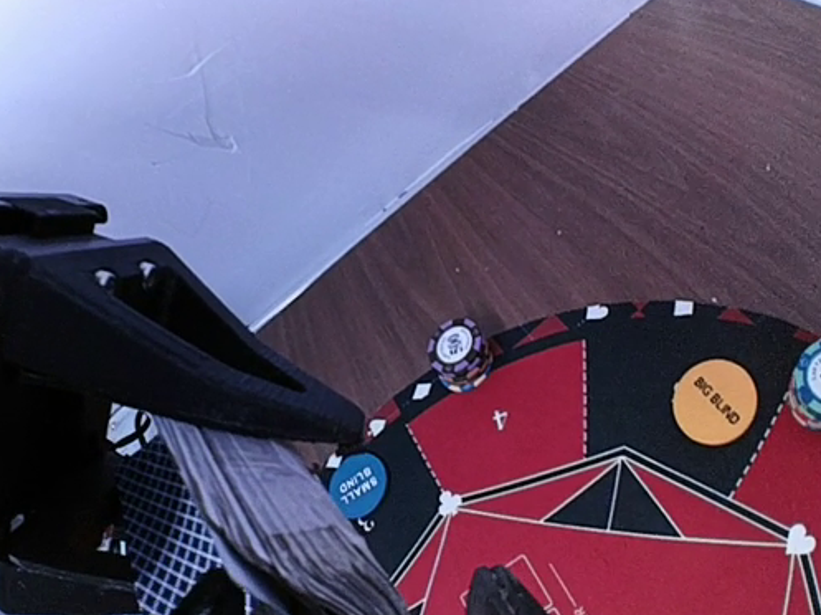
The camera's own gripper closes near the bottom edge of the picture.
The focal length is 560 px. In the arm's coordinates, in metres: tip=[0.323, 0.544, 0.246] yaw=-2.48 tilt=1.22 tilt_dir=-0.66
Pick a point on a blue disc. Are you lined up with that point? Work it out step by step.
Blue disc: pixel (359, 481)
Going straight down, the gripper lands at: (355, 596)
Gap right in the picture ≈ -0.149 m
Gap up in the picture ≈ 0.136 m
Picture right, in the arm's axes = (cos(yaw), sin(yaw)) = (cos(-2.48), sin(-2.48)) = (-0.789, -0.614)
Picture up, in the arm's axes = (-sin(yaw), cos(yaw)) = (0.614, -0.789)
Move = gap right × picture right + gap up × picture up = -0.149 × (-0.789, -0.614) + 0.136 × (0.614, -0.789) = (0.201, -0.016) m
Target = tip + move = (0.323, 0.544) + (0.201, -0.016) = (0.524, 0.528) m
Length of the move = √(0.201² + (-0.016)²) = 0.202 m
Lined up (within 0.02 m)? 0.202 ≥ 0.02, so no
